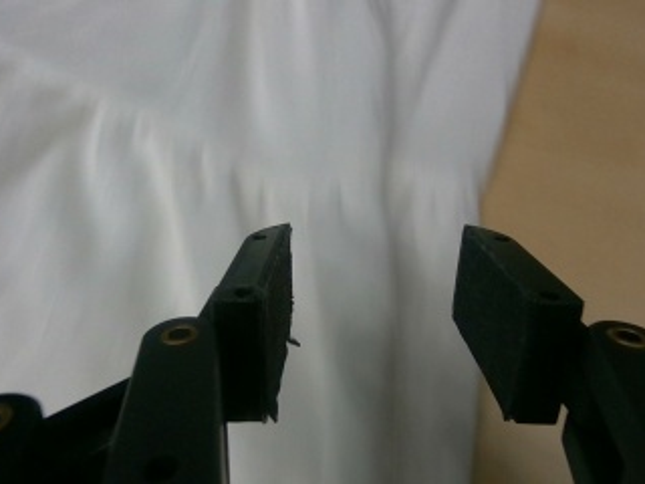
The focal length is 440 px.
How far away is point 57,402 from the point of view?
6.67 inches

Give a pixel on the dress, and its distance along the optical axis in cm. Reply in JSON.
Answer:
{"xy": [158, 152], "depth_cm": 21.8}

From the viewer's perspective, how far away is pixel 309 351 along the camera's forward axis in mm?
165

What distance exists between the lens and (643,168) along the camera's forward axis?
0.18m

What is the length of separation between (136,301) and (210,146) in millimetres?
82

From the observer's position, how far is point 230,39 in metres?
0.26

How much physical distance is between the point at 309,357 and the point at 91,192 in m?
0.14

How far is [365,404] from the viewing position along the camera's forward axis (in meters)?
0.15

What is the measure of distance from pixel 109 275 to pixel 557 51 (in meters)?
0.25

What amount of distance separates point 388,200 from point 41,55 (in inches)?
9.44

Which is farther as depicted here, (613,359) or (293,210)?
(293,210)

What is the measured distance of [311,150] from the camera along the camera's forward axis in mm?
211

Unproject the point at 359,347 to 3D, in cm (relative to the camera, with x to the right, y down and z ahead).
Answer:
(1.4, 3.9, 16.3)

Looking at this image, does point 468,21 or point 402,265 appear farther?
point 468,21

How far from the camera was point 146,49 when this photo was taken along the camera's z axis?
26.3cm

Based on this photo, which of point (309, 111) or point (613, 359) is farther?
point (309, 111)

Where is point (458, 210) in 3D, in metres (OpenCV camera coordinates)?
(0.058, -0.013, 0.184)

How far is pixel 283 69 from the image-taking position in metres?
0.24
